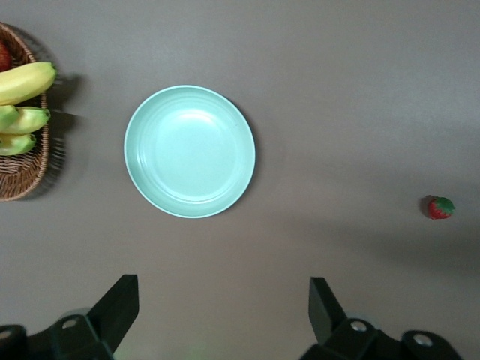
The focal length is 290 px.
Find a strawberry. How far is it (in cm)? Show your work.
Location: (440, 206)
Edges: (441, 197), (441, 218)
Apparent size = 218 - 197 = 21 px
Physical size ≈ 3.0 cm
Distance from the camera = focal length · physical size / apparent size = 290 · 3.0 / 21 = 41.4 cm
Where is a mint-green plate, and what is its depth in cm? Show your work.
Location: (189, 149)
Edges: (189, 85), (189, 217)
Apparent size = 217 - 85 = 132 px
Physical size ≈ 19.8 cm
Distance from the camera = focal length · physical size / apparent size = 290 · 19.8 / 132 = 43.5 cm
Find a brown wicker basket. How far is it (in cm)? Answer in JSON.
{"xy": [22, 172], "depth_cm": 48.2}
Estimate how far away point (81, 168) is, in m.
0.481
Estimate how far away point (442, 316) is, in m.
0.476
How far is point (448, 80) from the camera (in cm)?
39.6
